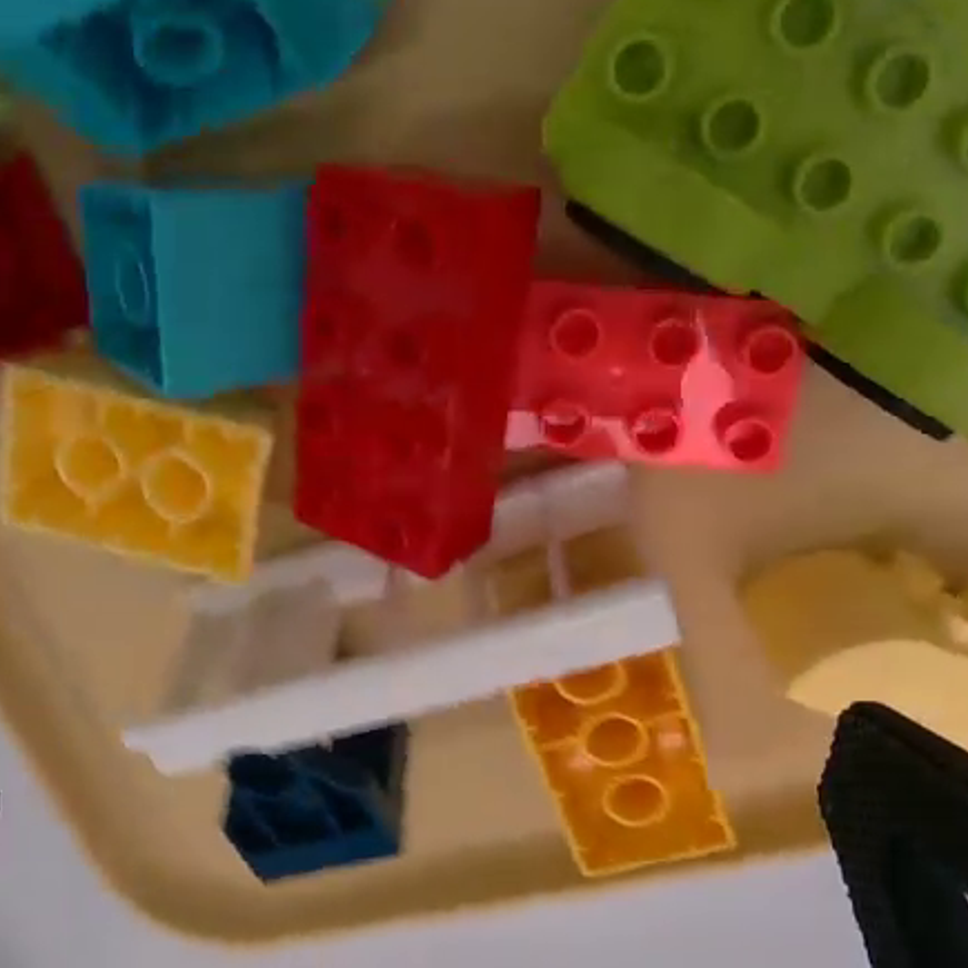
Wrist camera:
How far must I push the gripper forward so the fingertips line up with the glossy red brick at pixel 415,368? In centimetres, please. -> 5.6 cm
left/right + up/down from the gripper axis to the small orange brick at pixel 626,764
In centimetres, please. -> 4.2 cm right, then 5.8 cm down
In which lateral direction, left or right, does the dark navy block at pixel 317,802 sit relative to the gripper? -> Left
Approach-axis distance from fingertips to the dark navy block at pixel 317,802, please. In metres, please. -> 0.045 m
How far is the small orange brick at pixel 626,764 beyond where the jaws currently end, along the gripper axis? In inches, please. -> 2.1 in
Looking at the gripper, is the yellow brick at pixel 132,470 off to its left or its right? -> Left
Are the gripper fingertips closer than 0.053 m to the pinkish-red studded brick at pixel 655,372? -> No
